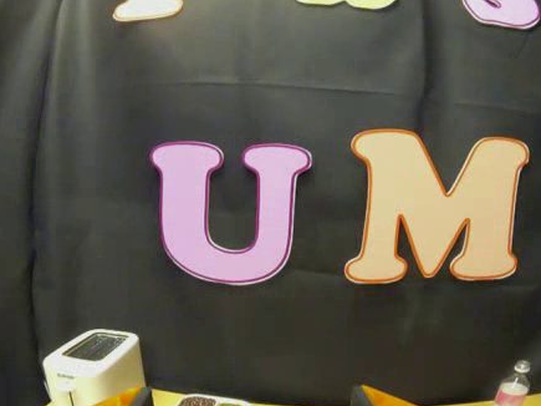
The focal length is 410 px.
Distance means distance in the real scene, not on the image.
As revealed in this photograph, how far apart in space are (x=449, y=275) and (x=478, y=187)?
19.5 cm

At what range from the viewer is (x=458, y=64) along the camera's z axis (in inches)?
26.24

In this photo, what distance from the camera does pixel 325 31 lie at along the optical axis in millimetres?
723

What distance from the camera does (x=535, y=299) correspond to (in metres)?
0.671

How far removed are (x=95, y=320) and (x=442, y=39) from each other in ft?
3.189

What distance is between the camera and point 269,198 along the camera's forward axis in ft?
2.353

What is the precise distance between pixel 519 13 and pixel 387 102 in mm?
431

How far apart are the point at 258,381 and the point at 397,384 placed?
0.945 feet

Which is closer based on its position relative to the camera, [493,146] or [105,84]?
[493,146]

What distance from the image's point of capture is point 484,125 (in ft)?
2.168

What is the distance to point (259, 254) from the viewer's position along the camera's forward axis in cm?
72.5

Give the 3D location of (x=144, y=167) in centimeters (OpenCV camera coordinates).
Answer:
(-24.8, -8.1, 75.5)

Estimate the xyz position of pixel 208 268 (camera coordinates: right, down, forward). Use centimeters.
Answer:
(-11.7, 14.0, 73.2)

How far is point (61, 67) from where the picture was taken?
78.5cm

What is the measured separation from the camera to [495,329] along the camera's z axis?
2.227 ft

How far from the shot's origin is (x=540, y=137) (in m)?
0.654

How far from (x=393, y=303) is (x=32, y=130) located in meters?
0.878

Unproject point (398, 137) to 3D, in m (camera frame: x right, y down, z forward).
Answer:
(0.230, -0.133, 0.677)

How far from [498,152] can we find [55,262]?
935 mm
